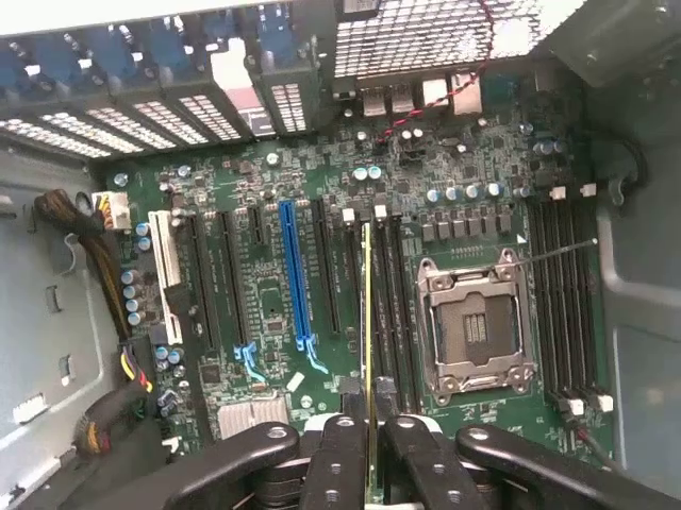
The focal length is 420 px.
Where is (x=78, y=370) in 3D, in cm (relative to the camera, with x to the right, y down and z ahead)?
(-14.8, 6.2, 23.5)

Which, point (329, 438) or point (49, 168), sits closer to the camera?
point (329, 438)

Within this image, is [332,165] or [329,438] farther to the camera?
[332,165]

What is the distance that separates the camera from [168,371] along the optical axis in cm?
28.6

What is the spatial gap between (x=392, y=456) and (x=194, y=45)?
155mm

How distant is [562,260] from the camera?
0.940 feet

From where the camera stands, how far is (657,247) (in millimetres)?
246

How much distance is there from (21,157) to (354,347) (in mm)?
221

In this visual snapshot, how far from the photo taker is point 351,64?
22.2 cm

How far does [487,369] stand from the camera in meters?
0.287

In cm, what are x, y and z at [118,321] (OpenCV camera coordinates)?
(-14.7, 4.1, 27.7)

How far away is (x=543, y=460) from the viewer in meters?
0.090

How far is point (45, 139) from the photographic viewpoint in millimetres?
212

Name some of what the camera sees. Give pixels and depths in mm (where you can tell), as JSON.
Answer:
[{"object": "empty processor socket", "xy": [476, 324], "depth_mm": 288}, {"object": "ram", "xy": [367, 308]}, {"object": "motherboard", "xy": [267, 320], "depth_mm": 286}]

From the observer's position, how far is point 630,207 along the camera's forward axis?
0.862 ft

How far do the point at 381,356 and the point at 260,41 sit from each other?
8.07 inches

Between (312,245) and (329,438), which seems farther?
(312,245)

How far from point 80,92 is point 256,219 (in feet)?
0.405
